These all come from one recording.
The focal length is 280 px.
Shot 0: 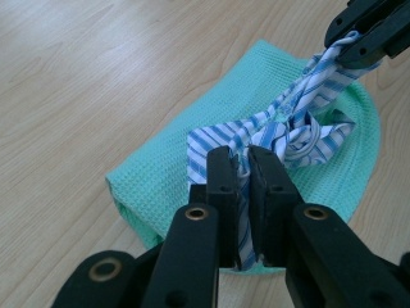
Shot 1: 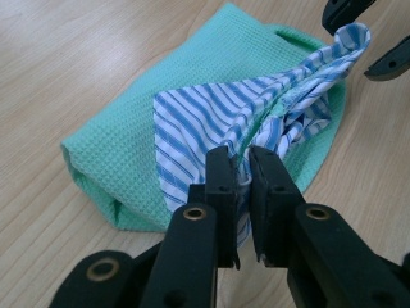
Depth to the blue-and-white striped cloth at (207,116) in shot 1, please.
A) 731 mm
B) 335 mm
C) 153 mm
C) 153 mm

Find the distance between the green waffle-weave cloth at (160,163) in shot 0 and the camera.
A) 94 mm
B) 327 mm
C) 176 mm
C) 176 mm

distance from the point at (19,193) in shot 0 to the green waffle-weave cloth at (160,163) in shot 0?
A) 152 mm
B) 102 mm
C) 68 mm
B) 102 mm

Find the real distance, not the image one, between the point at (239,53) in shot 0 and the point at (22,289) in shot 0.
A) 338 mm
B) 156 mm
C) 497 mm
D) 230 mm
D) 230 mm

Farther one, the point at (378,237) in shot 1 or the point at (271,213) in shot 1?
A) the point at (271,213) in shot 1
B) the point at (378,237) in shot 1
B) the point at (378,237) in shot 1

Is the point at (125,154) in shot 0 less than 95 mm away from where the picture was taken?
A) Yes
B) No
B) No

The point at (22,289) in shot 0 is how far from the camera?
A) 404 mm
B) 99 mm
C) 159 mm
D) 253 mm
C) 159 mm

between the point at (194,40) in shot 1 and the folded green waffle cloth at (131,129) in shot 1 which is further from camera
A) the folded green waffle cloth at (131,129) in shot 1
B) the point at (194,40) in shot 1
B) the point at (194,40) in shot 1

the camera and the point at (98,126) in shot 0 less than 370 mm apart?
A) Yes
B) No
A) Yes

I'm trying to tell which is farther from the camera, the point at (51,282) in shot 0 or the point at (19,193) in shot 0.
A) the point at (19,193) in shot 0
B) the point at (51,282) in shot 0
A) the point at (19,193) in shot 0

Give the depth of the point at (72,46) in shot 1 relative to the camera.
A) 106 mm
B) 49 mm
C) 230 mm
C) 230 mm

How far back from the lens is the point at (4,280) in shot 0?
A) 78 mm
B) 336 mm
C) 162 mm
C) 162 mm

